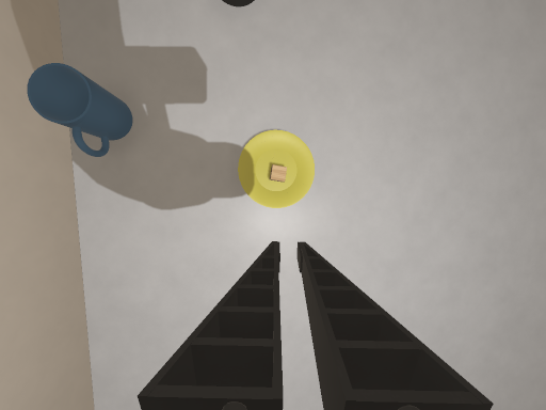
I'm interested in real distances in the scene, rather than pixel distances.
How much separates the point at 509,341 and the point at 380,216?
466 millimetres

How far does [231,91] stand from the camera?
1.240ft

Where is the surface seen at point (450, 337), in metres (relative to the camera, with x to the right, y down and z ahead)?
(0.414, 0.310, 0.474)

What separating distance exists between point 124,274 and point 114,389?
0.232 metres

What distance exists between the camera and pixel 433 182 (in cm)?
43.7

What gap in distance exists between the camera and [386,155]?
1.381 ft

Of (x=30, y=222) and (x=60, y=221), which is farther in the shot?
(x=60, y=221)

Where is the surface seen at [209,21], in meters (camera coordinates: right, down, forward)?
(-0.114, -0.328, 0.364)

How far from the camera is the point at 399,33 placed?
0.403 metres

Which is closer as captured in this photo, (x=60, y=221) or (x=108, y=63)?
(x=108, y=63)

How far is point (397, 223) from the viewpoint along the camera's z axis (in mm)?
436

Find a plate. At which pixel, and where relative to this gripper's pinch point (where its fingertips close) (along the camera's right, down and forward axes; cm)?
[277, 154], offset (-0.1, -12.7, 25.8)

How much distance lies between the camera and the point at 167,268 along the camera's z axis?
39.2cm

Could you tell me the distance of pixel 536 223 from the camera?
47.4cm

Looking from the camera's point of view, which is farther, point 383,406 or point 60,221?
point 60,221

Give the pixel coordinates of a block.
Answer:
[277, 173]

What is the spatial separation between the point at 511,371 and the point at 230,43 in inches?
38.45

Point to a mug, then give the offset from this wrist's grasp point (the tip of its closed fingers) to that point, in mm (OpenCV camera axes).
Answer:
[70, 100], offset (-327, -192, 184)

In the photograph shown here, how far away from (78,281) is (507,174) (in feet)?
3.541

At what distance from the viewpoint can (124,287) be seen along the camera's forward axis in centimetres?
38.6
